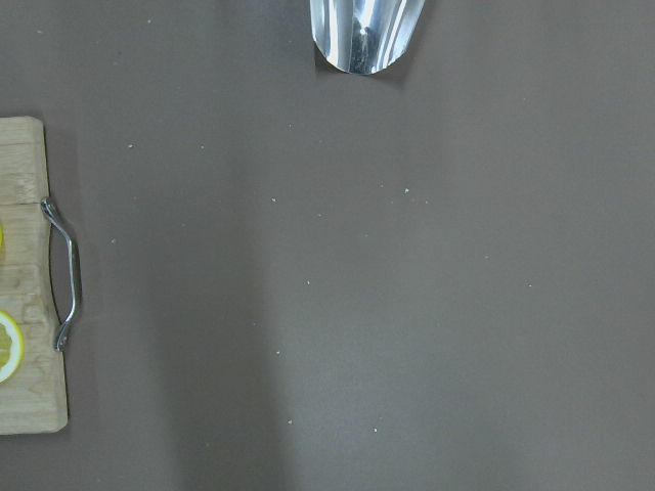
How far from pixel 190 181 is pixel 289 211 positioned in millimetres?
80

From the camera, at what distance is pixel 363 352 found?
372mm

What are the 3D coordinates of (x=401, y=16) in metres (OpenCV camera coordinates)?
(0.052, -0.164, 0.340)

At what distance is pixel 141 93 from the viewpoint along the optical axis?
1.200ft

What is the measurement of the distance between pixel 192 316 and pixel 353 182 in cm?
16.4

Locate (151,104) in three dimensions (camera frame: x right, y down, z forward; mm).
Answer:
(-137, -108, 366)

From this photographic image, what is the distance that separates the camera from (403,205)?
1.204ft

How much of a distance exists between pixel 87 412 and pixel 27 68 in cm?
27.4

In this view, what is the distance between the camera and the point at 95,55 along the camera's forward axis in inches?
14.37

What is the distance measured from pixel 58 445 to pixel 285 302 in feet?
0.705

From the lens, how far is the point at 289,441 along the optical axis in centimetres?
37.5

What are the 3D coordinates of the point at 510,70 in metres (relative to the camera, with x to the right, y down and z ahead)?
(0.139, -0.133, 0.362)

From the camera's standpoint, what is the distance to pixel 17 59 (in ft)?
1.199

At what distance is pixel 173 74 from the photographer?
1.197 ft

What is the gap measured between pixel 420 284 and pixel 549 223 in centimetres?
11.0

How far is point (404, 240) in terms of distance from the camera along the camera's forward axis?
0.368 metres

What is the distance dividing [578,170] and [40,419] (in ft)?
1.490

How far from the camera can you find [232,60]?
364 mm
